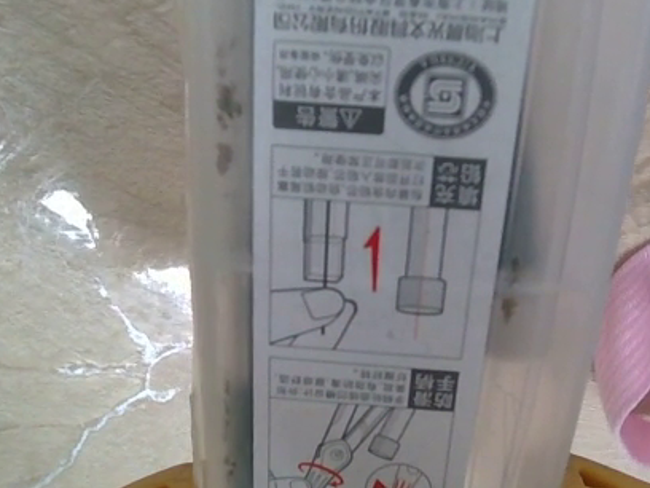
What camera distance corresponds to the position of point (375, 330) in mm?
65

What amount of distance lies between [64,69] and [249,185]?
0.065m

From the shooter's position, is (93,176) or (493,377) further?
(93,176)

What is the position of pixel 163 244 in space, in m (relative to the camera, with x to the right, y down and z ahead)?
(-0.032, 0.000, 0.125)

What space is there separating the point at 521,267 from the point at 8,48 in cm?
9.1

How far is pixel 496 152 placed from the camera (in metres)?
0.060

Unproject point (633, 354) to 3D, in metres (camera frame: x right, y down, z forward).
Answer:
(0.083, 0.030, 0.161)

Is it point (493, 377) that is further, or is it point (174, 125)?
point (174, 125)

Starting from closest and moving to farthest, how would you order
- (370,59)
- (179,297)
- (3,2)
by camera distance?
(370,59)
(3,2)
(179,297)

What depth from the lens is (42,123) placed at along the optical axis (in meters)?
0.112

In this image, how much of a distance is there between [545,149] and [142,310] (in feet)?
0.309

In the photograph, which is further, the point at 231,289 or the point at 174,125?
the point at 174,125

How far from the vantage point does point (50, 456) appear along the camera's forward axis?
0.140 metres

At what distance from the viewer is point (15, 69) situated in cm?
10.8

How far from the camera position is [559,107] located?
0.059 m

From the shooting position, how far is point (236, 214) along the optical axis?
63 millimetres

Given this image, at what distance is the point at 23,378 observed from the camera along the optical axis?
0.131 metres

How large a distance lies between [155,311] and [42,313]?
2.1 centimetres

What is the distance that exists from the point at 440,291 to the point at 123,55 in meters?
0.076

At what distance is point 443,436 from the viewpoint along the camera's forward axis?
0.220 feet

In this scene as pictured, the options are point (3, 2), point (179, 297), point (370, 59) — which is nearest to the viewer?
point (370, 59)

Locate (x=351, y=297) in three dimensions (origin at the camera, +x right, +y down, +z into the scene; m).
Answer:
(0.003, 0.005, 0.064)
